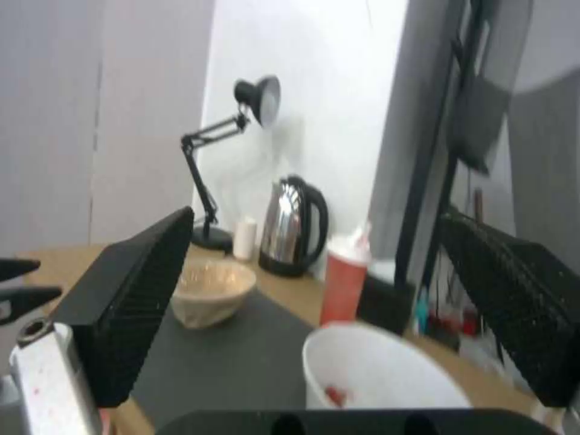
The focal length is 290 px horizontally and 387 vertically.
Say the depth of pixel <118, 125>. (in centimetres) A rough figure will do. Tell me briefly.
115 centimeters, roughly.

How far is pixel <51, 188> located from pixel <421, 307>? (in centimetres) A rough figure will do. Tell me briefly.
The distance is about 140 centimeters.

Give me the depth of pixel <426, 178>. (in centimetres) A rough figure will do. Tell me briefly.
Looks like 91 centimeters.

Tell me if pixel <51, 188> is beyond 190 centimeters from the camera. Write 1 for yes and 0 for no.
0

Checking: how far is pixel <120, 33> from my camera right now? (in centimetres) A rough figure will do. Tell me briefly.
It's about 109 centimeters away.

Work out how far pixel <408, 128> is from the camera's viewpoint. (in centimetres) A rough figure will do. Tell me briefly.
Estimated at 95 centimeters.

